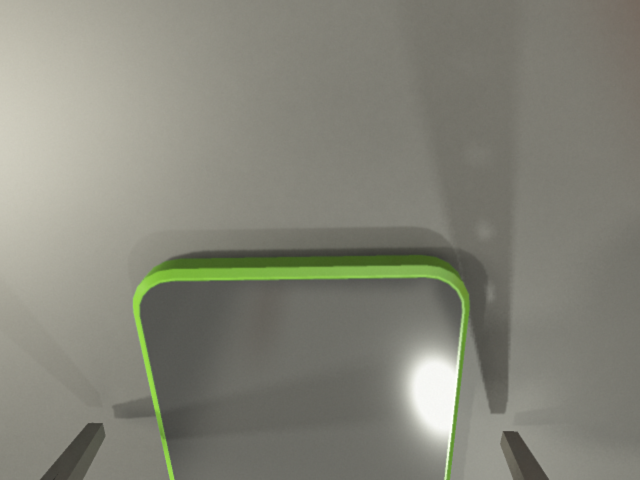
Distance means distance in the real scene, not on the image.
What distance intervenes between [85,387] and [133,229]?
0.048 meters

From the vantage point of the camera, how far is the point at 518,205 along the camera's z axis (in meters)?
0.103

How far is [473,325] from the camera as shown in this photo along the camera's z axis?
115 mm

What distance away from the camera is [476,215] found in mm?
104

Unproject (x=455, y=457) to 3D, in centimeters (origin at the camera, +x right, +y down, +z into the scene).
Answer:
(3.7, 6.0, 13.3)

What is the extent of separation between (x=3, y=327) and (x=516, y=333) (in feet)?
0.408

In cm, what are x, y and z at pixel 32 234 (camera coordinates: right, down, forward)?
(-6.4, -0.1, 10.8)

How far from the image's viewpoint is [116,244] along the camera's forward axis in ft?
0.357

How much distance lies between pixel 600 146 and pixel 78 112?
10.5 cm

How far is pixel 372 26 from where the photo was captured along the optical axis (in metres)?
0.089

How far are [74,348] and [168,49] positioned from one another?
0.076 metres

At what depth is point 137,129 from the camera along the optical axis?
0.098m

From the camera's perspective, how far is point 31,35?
0.300 ft

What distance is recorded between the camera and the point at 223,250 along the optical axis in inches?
4.28

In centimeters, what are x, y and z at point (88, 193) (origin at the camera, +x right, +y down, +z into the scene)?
(-4.9, -1.0, 10.4)

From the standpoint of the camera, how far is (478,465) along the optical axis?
13.4 centimetres
